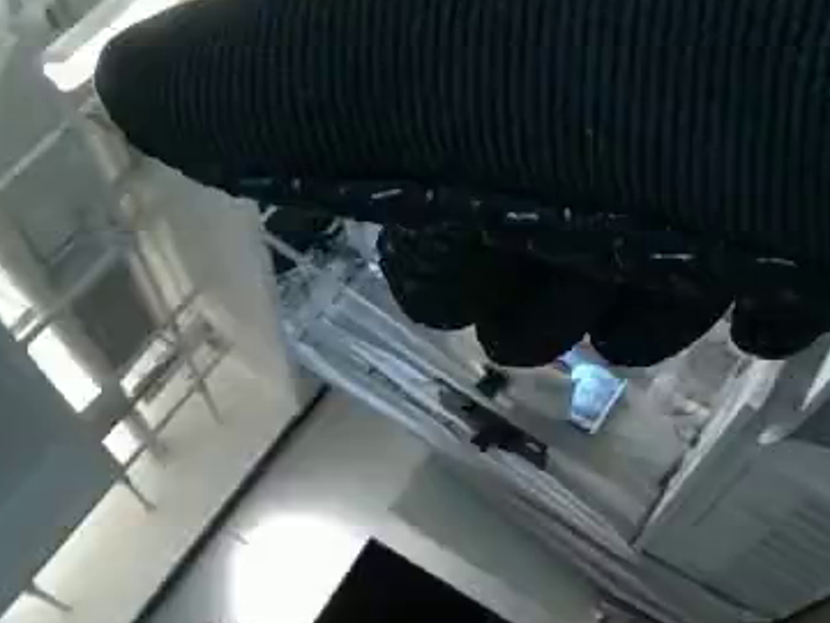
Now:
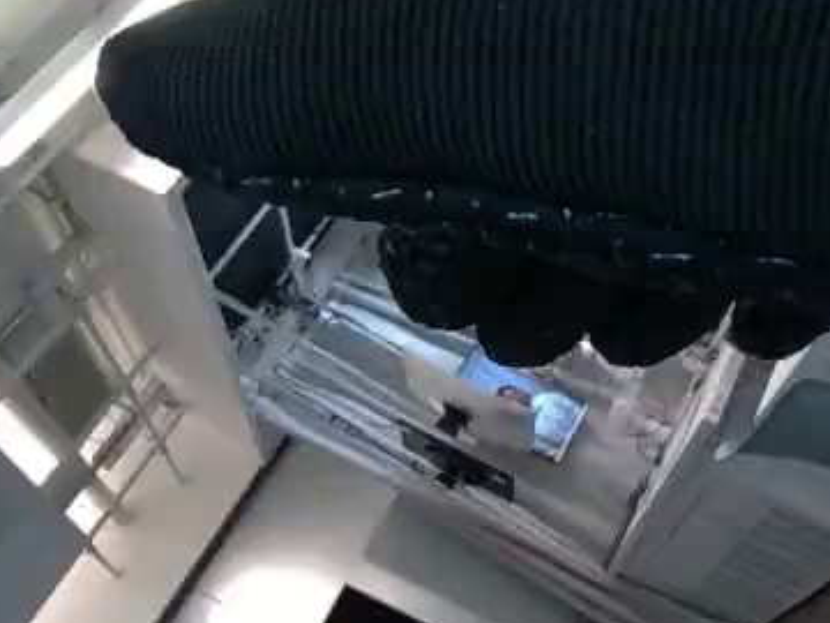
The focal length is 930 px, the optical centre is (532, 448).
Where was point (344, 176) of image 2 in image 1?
on the gripper
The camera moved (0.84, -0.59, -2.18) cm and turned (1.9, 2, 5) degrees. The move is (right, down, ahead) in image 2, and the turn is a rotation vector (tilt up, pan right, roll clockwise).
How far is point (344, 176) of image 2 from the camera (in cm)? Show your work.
Same point in image 1: it moves with the camera, so can't triangulate
Estimated depth ≈ 9.1 cm
